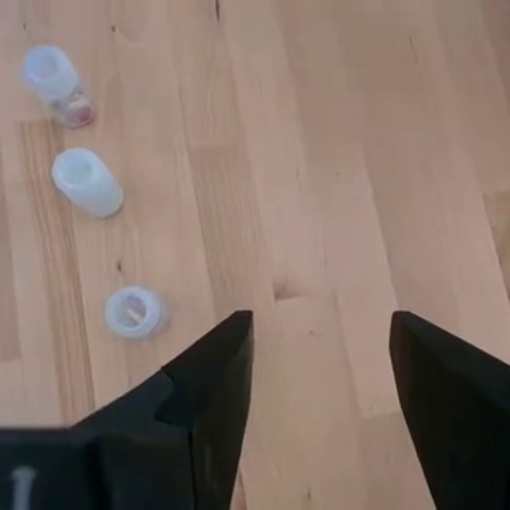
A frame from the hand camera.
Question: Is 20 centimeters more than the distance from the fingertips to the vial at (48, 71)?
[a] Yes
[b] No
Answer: b

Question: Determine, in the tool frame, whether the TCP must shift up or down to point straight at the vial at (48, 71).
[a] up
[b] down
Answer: a

